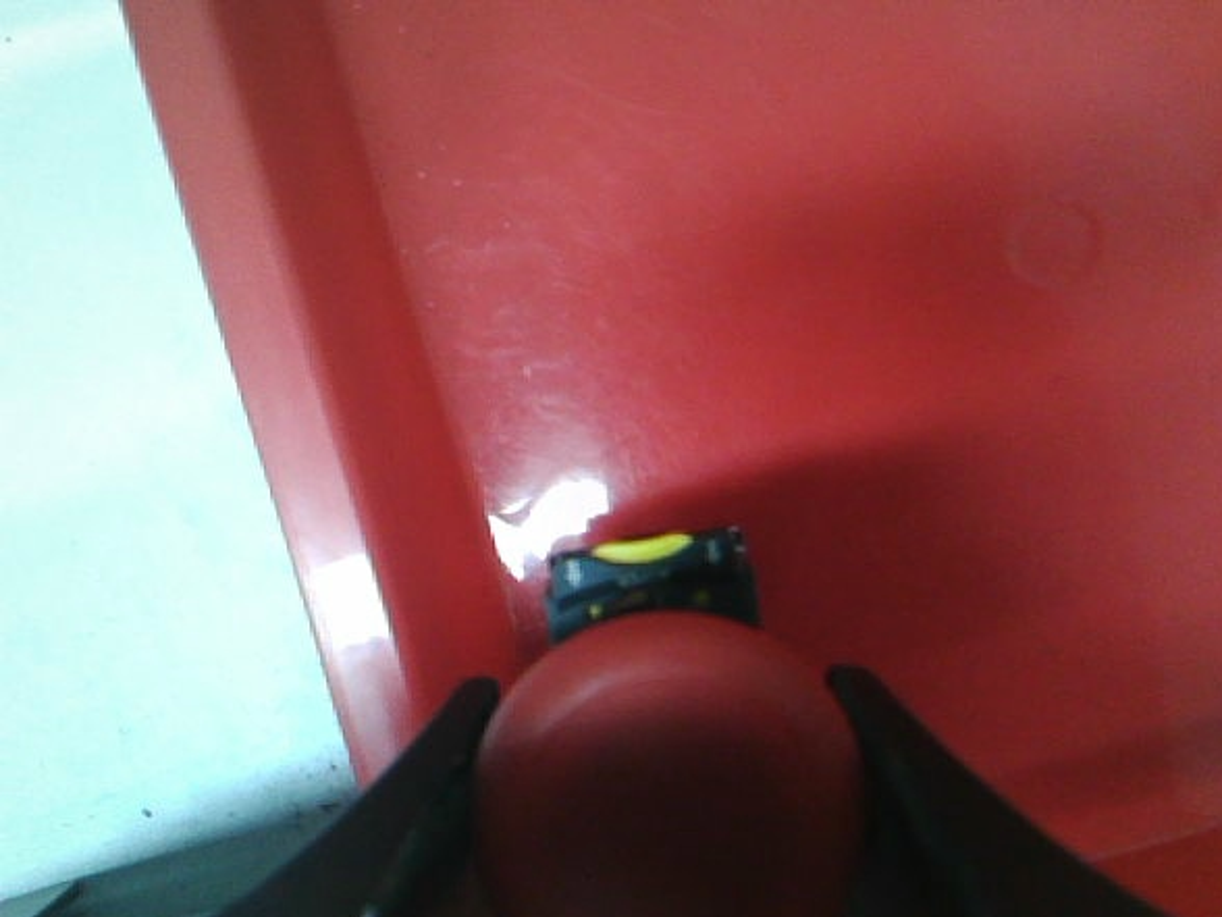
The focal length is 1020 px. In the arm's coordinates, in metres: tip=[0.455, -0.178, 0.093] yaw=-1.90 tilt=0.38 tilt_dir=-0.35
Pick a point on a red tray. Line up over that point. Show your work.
Red tray: pixel (940, 296)
Where the gripper would land: (685, 755)
Gap right in the picture ≈ 0.049 m
Gap up in the picture ≈ 0.064 m
Picture right, in the arm's axes = (cos(yaw), sin(yaw)) = (cos(-1.90), sin(-1.90)) = (-0.323, -0.946)
Picture up, in the arm's axes = (-sin(yaw), cos(yaw)) = (0.946, -0.323)
Move = gap right × picture right + gap up × picture up = 0.049 × (-0.323, -0.946) + 0.064 × (0.946, -0.323) = (0.045, -0.067) m
Goal = tip + move = (0.455, -0.178) + (0.045, -0.067) = (0.500, -0.245) m
Distance to move = √(0.045² + (-0.067)²) = 0.081 m
Lined up to begin with (within 0.02 m)? 0.081 ≥ 0.02, so no
